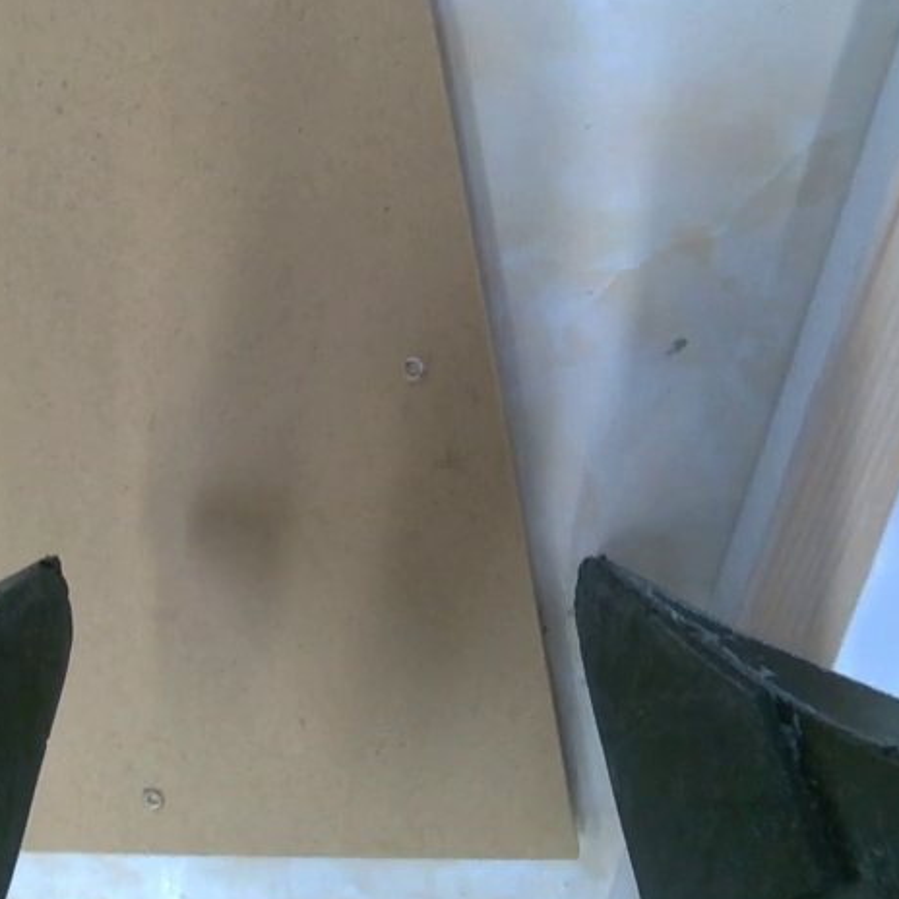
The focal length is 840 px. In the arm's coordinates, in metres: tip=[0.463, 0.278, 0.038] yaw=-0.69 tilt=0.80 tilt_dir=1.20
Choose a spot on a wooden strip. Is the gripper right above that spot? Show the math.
Wooden strip: pixel (890, 357)
Spot straight below the gripper: (347, 558)
Error right in the image ≈ 0.088 m
Error up in the image ≈ 0.039 m
Image right, in the arm's axes = (cos(yaw), sin(yaw)) = (cos(-0.69), sin(-0.69)) = (0.771, -0.637)
Image up, in the arm's axes = (-sin(yaw), cos(yaw)) = (0.637, 0.771)
Move = error right × image right + error up × image up = 0.088 × (0.771, -0.637) + 0.039 × (0.637, 0.771) = (0.093, -0.026) m
New position = tip + move = (0.463, 0.278) + (0.093, -0.026) = (0.556, 0.252) m
Distance to move = √(0.093² + (-0.026)²) = 0.097 m
Lined up (within 0.02 m)? 0.097 ≥ 0.02, so no
